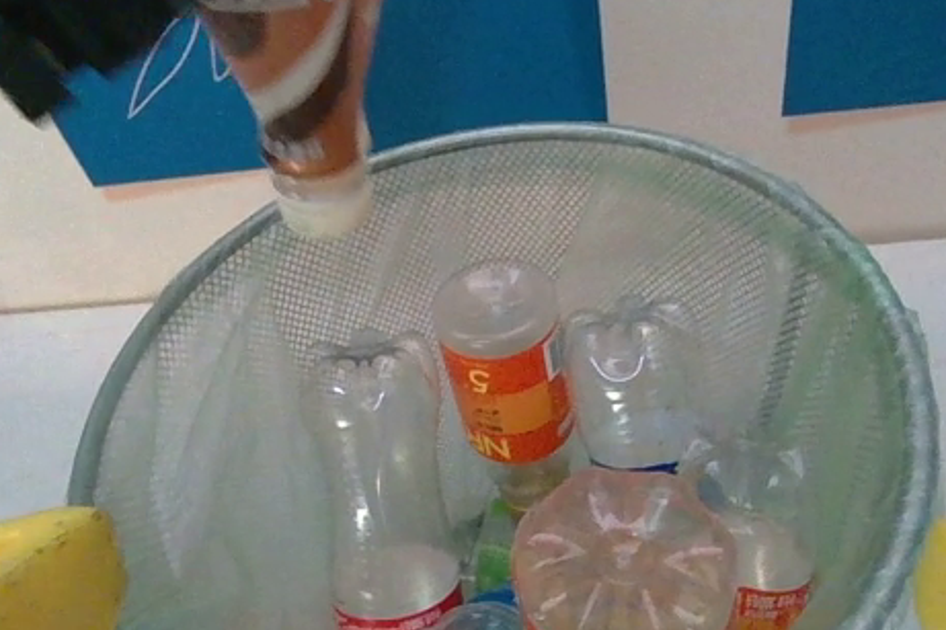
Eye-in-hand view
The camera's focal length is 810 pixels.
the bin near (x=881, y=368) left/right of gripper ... right
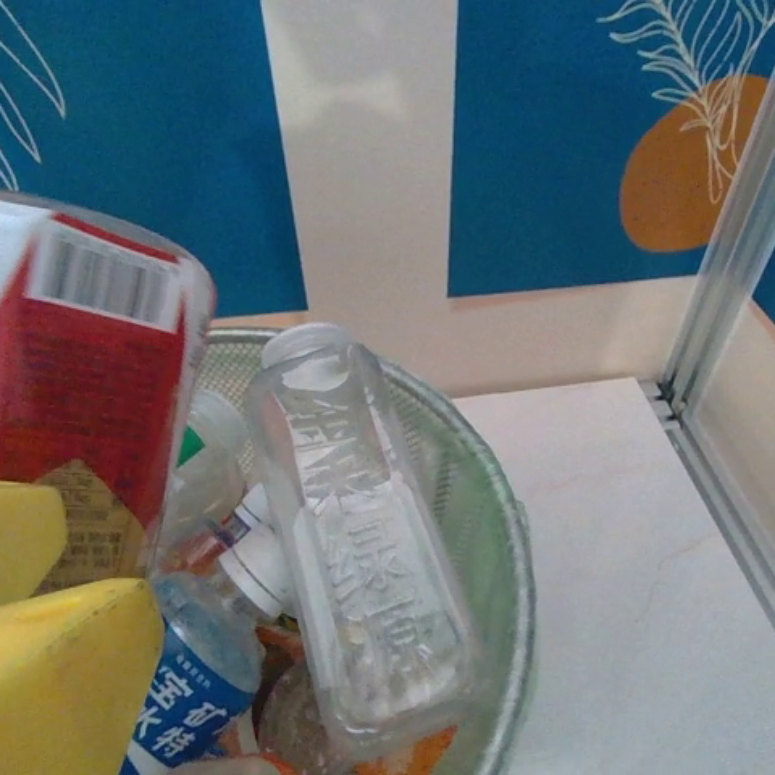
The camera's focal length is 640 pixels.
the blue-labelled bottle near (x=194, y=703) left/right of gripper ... left
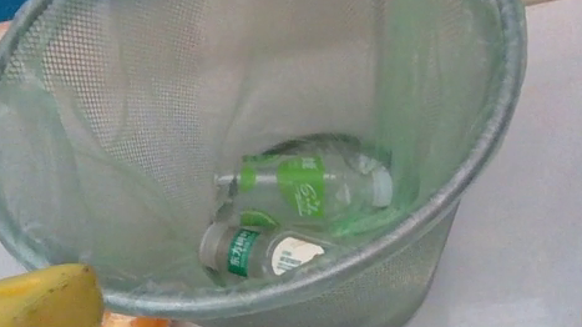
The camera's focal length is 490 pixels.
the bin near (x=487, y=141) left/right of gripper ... right
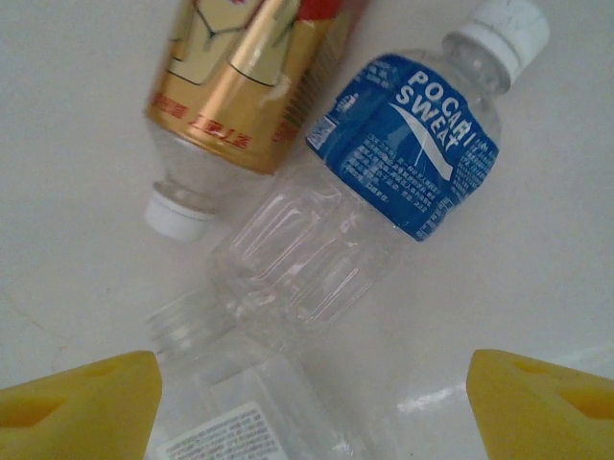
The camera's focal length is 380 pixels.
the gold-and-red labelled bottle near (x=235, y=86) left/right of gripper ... left
